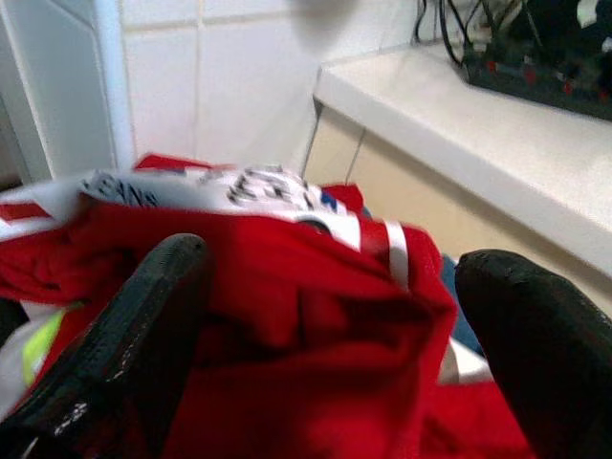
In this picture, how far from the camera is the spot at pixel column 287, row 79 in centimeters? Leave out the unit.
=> 35.6
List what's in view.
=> A pile of red, white and other coloured fabric, two dark gripper fingers, a pale counter, white tiles, and a dark object with cables.
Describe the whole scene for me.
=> Two dark gripper fingers are positioned over a heap of fabric, mostly bright red with white parts and some lettering. Behind it are a white tiled wall and a pale counter with a dark object and cables on it. The image is a bit blurry.
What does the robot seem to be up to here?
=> It looks like the gripper is reaching into a pile of fabric, probably to pick up a piece.
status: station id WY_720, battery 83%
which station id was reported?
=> The reported station id is WY_720.
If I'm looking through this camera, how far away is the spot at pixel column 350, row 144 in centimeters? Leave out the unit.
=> 43.1
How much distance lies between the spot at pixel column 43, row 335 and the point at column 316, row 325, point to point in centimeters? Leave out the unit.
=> 11.8
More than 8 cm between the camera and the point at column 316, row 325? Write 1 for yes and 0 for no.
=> 1
